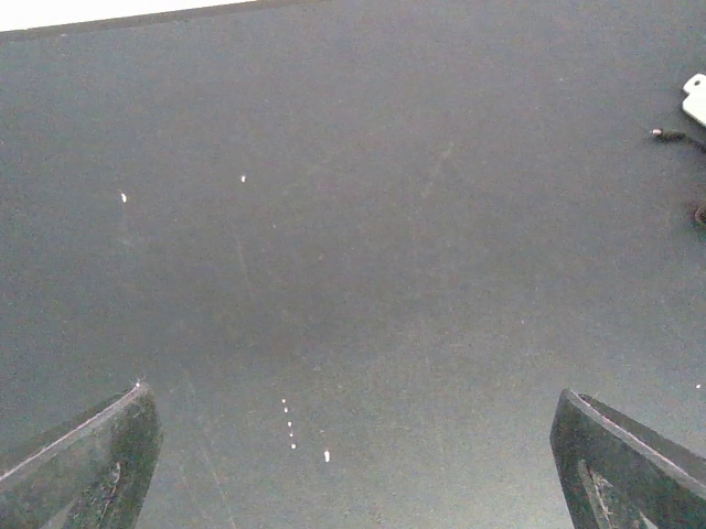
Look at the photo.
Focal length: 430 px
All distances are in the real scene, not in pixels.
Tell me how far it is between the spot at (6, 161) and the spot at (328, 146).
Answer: 237 millimeters
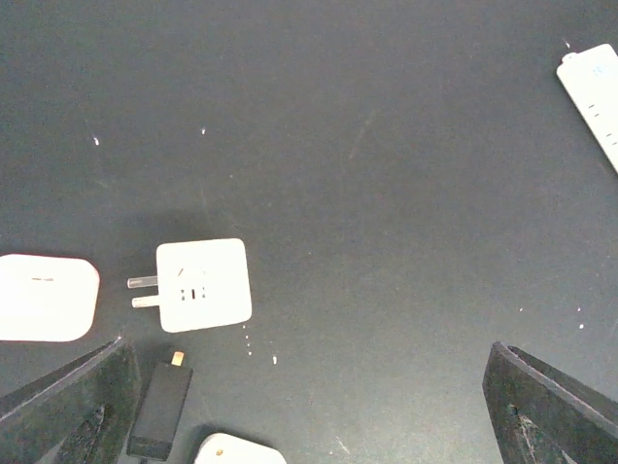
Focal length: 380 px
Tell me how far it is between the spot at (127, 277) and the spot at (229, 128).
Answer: 154 millimeters
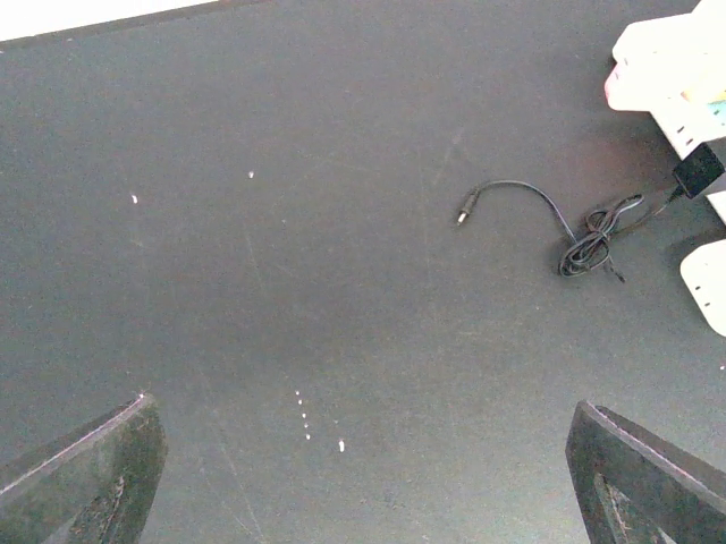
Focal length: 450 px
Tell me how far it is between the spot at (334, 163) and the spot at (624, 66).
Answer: 250 millimeters
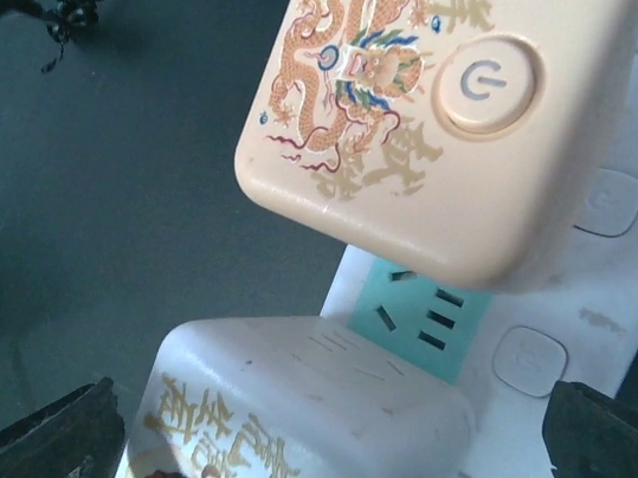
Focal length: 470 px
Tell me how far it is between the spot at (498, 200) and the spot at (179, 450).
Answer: 74 millimeters
